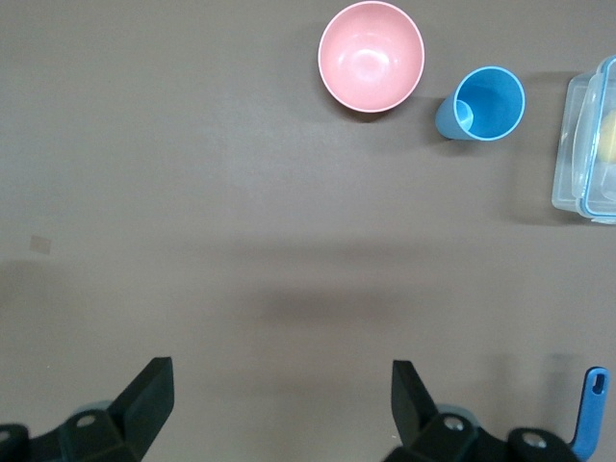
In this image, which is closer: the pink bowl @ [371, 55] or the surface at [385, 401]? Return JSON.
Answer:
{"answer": "pink bowl @ [371, 55]"}
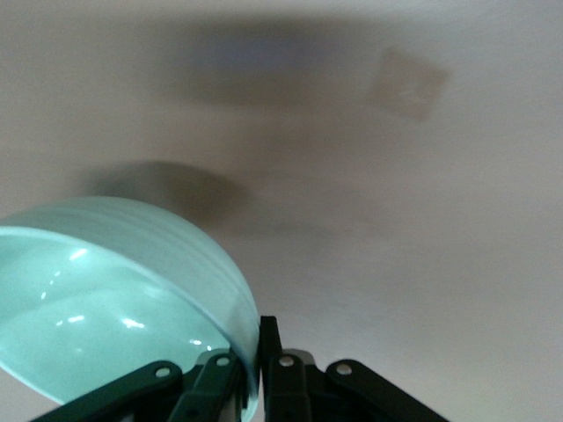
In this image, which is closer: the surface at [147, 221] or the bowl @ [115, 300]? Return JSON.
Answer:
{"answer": "surface at [147, 221]"}
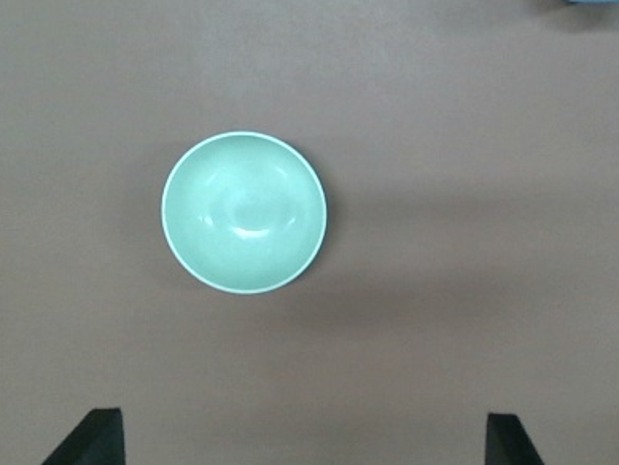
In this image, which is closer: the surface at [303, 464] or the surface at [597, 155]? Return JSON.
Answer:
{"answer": "surface at [597, 155]"}
